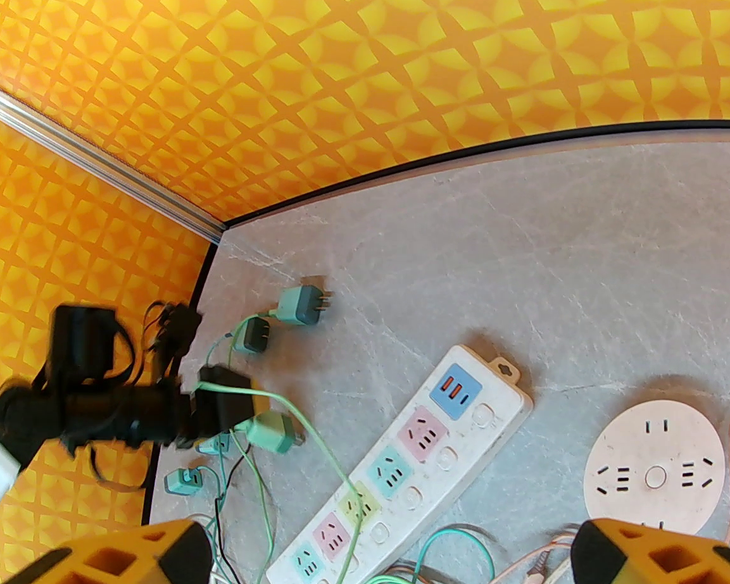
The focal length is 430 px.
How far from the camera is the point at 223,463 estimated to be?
0.492 m

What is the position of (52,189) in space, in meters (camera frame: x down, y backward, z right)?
(-0.184, -0.534, -0.519)

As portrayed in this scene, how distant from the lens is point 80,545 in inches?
2.39

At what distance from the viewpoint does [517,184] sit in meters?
0.388

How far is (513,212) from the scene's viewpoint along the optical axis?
378mm

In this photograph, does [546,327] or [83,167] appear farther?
[83,167]

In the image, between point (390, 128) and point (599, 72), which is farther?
point (390, 128)

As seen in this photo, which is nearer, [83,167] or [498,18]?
[498,18]

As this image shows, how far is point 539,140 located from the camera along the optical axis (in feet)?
1.309

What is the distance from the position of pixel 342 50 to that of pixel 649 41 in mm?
287

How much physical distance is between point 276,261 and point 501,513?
17.35 inches

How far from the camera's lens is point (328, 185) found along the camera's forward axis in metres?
0.593

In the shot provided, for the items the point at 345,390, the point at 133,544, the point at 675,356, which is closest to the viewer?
the point at 133,544

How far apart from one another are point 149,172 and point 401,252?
48.4 centimetres

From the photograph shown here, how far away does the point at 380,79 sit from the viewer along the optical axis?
1.291 ft

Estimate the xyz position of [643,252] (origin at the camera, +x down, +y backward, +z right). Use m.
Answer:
(-0.036, -0.283, 0.220)

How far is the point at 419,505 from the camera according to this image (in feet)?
0.937

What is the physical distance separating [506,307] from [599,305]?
8.1 cm

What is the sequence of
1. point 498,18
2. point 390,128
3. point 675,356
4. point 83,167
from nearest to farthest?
point 675,356
point 498,18
point 390,128
point 83,167

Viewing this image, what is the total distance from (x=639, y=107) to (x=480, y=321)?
0.268 m

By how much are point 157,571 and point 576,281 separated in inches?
13.17

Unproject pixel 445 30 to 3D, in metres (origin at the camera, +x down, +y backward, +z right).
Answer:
(-0.235, -0.317, 0.068)

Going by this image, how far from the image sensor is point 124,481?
1.967 feet
